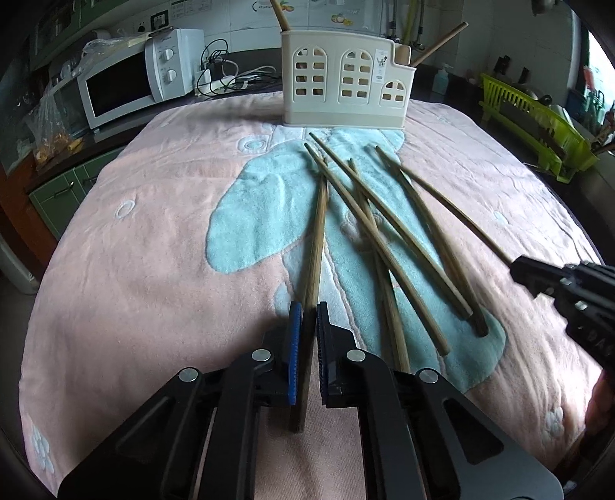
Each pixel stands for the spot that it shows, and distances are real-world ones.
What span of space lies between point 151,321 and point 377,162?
10.07 inches

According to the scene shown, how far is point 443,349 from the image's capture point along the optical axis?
0.363ft

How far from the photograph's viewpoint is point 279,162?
233mm

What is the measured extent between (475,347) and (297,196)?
0.180m

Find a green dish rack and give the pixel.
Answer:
(538, 123)

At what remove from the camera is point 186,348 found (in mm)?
113

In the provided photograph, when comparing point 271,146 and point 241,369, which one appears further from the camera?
point 271,146

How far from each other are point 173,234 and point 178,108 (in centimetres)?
45.0

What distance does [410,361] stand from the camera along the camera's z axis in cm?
11.5

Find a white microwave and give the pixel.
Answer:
(131, 77)

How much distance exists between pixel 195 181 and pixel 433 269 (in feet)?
0.749

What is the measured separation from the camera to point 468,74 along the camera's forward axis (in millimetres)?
707

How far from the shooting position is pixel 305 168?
229mm

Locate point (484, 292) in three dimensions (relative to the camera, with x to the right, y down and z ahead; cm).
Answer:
(13.1, 3.3, 14.1)

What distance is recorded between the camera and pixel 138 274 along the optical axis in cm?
14.1

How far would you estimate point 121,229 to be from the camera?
0.170 m

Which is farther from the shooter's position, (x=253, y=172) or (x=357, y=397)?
(x=253, y=172)

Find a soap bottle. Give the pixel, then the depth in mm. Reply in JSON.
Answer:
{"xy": [441, 78], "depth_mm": 738}

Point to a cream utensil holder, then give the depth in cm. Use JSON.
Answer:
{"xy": [342, 80], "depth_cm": 25.7}

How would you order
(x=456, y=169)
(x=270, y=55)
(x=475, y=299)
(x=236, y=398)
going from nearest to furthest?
(x=236, y=398), (x=475, y=299), (x=456, y=169), (x=270, y=55)

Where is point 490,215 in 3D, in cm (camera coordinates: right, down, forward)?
(19.5, -3.6, 20.0)
